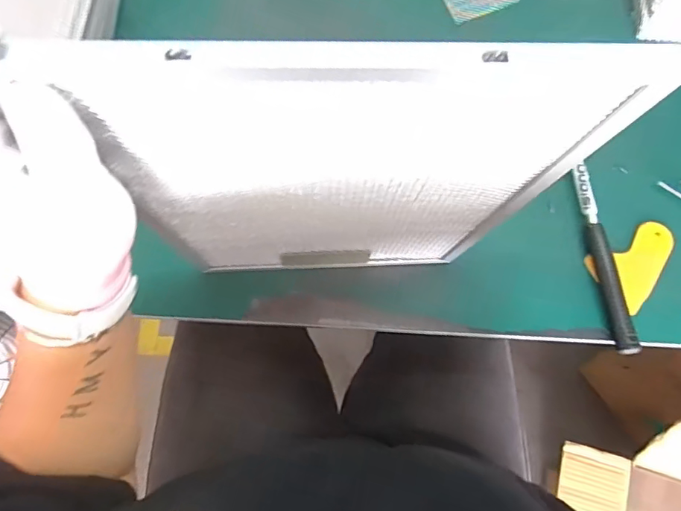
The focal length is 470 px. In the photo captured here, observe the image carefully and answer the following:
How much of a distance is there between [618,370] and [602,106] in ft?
3.376

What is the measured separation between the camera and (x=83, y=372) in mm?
284

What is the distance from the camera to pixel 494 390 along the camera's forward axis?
63.5 cm

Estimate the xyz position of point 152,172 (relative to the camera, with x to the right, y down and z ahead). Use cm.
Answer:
(-10.7, -4.7, 26.6)

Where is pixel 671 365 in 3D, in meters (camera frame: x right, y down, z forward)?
(0.630, 0.209, 0.927)

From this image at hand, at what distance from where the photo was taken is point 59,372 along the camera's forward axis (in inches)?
11.12

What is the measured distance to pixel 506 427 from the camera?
0.627 meters

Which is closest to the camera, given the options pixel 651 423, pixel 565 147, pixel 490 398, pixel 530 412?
pixel 565 147

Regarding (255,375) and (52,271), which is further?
(255,375)

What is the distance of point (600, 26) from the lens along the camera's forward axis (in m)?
0.600

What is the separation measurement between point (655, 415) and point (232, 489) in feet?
3.212

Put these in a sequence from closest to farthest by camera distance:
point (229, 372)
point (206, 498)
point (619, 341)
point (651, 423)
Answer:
point (206, 498), point (619, 341), point (229, 372), point (651, 423)

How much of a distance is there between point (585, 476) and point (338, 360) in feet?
1.801

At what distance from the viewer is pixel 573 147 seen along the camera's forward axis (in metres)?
0.234

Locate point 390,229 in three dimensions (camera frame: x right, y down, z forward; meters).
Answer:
(0.041, -0.021, 0.390)

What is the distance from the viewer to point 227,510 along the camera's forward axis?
278 mm

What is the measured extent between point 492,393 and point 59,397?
1.695 feet

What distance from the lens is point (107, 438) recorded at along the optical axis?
1.096 ft

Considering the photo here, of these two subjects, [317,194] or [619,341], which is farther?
[619,341]

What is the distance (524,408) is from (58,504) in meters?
1.213

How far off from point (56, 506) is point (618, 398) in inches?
44.18

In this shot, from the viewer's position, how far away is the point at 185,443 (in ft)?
1.836

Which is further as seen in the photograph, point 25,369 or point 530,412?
point 530,412
